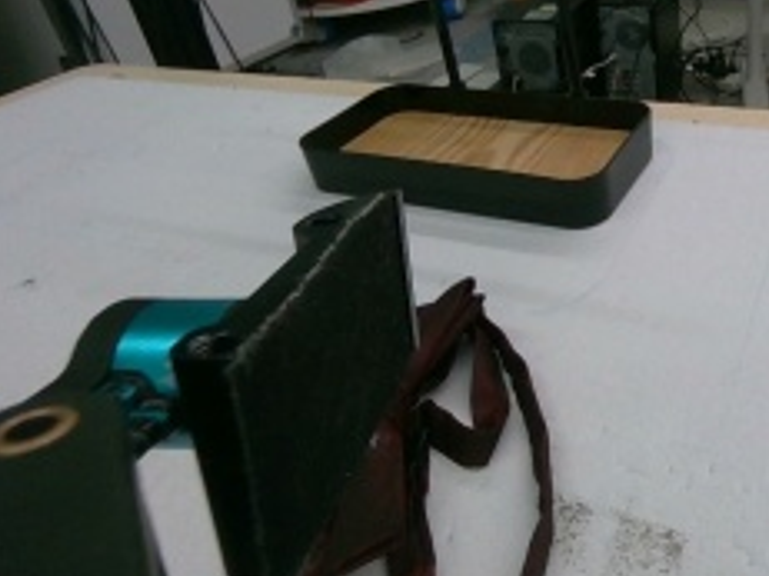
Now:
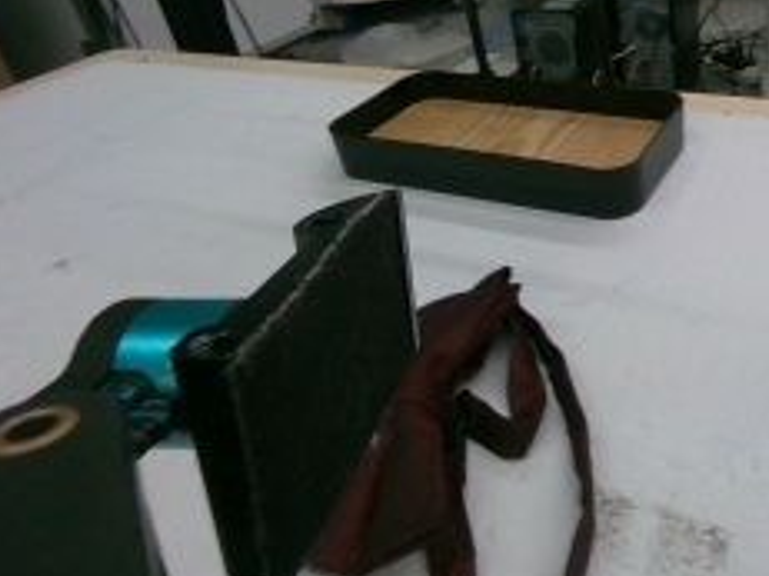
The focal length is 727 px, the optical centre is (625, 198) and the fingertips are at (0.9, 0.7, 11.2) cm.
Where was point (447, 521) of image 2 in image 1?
[407, 529]
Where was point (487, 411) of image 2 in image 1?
[450, 420]
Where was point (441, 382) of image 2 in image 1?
[404, 392]
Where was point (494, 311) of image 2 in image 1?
[458, 321]
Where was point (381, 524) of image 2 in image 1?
[340, 534]
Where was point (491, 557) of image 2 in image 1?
[449, 564]
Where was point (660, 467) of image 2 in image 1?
[619, 473]
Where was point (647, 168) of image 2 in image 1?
[614, 177]
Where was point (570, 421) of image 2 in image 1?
[532, 429]
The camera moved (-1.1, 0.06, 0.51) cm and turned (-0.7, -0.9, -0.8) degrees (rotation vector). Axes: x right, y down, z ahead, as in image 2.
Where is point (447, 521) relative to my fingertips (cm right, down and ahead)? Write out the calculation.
Match in image 1: (407, 529)
Lens distortion: small
With the camera's turn undone = (407, 529) rotated by (0.7, 0.9, 0.8) degrees = (416, 514)
Parallax in x = 416 − 447 = -31 px
Pixels from centre = 416 − 625 = -209 px
Depth = (focal length × move right − pixels from centre × move ahead) / parallax = (727 × (-1.1) − (-209) × 0.51) / (-31) = (-799.7 − (-106.59)) / (-31) = -693.11 / (-31) = 22.4 cm
Right of the camera = (x − centre x) × depth / focal length = (447 − 625) × 22.4 / 727 = -5.5 cm
Down from the camera = (y − centre y) × depth / focal length = (521 − 198) × 22.4 / 727 = 10.0 cm
Offset = (right, down, depth) − fingertips = (-5.5, 10.0, 22.4) − (0.9, 0.7, 11.2) = (-6.4, 9.3, 11.2) cm
Between the fingers? no
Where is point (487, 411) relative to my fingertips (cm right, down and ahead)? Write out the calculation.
Match in image 1: (450, 420)
Lens distortion: small
With the camera's turn undone = (450, 420) rotated by (0.7, 0.9, 0.8) degrees = (460, 407)
Parallax in x = 460 − 487 = -27 px
Pixels from centre = 460 − 625 = -165 px
Depth = (focal length × move right − pixels from centre × move ahead) / parallax = (727 × (-1.1) − (-165) × 0.51) / (-27) = (-799.7 − (-84.15)) / (-27) = -715.55 / (-27) = 26.5 cm
Right of the camera = (x − centre x) × depth / focal length = (487 − 625) × 26.5 / 727 = -5.0 cm
Down from the camera = (y − centre y) × depth / focal length = (411 − 198) × 26.5 / 727 = 7.8 cm
Offset = (right, down, depth) − fingertips = (-5.0, 7.8, 26.5) − (0.9, 0.7, 11.2) = (-5.9, 7.1, 15.3) cm
Between the fingers? no
